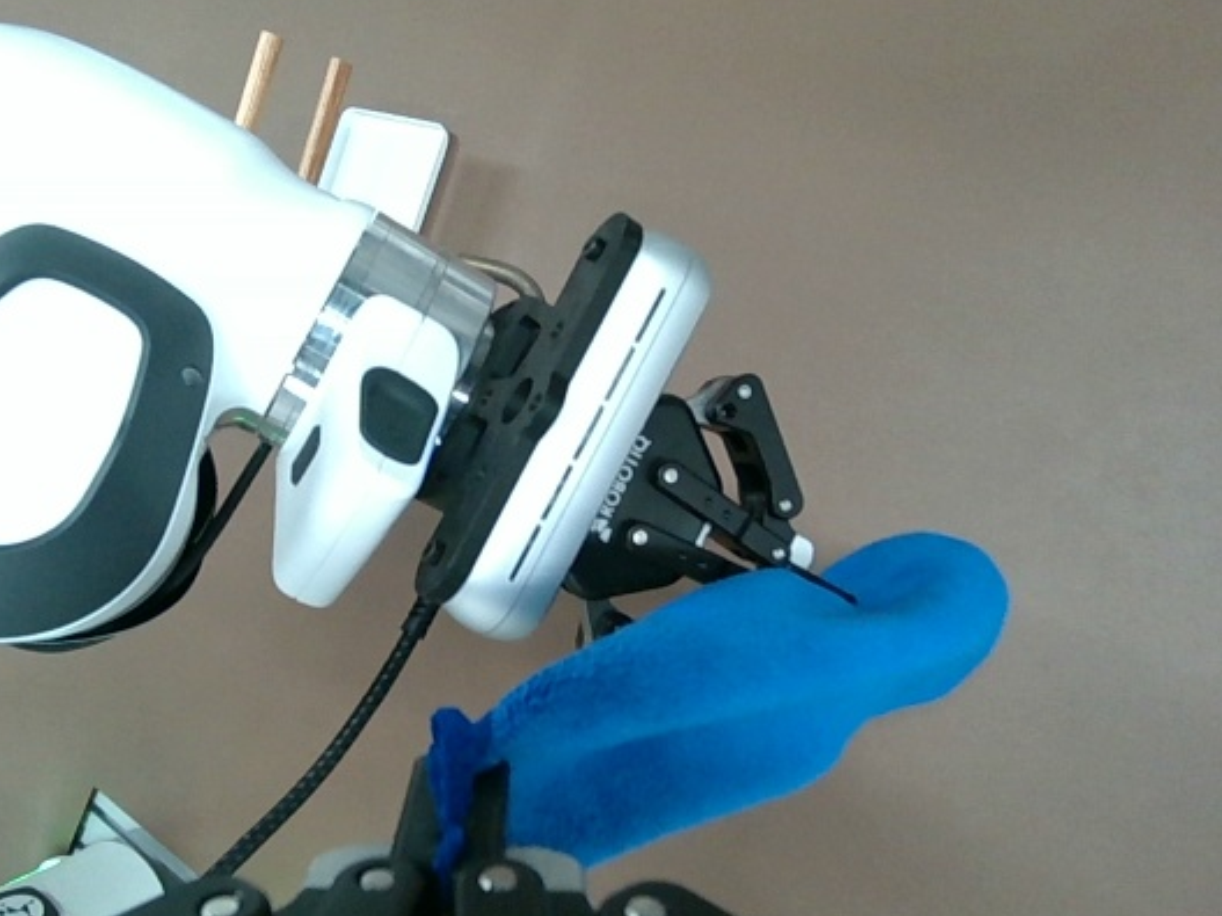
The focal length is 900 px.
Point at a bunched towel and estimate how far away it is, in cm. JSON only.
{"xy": [750, 694], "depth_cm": 19.0}
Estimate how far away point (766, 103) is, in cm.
58.9
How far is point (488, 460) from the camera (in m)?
0.275
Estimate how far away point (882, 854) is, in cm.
52.0
